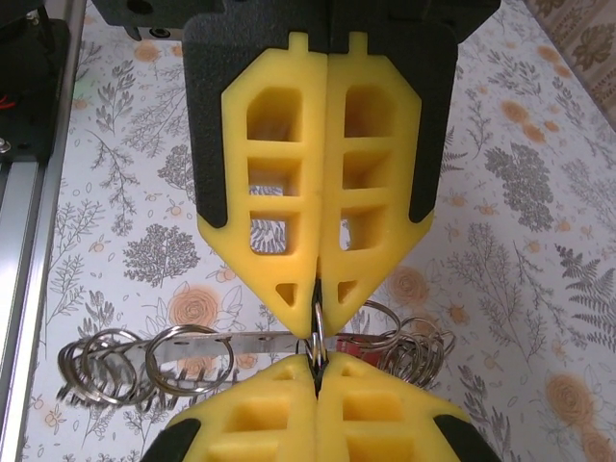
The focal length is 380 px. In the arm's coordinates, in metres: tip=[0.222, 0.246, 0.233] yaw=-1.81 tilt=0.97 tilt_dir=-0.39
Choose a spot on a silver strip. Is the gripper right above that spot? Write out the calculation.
Silver strip: at (20, 395)
Where the gripper would land: (253, 420)
Error right in the image ≈ -0.165 m
Error up in the image ≈ 0.017 m
Image right, in the arm's axes = (cos(yaw), sin(yaw)) = (cos(-1.81), sin(-1.81)) = (-0.237, -0.972)
Image up, in the arm's axes = (-sin(yaw), cos(yaw)) = (0.972, -0.237)
Move = error right × image right + error up × image up = -0.165 × (-0.237, -0.972) + 0.017 × (0.972, -0.237) = (0.056, 0.156) m
Goal = tip + move = (0.222, 0.246) + (0.056, 0.156) = (0.278, 0.402) m
Length of the move = √(0.056² + 0.156²) = 0.166 m
Lined up (within 0.02 m)? 0.166 ≥ 0.02, so no
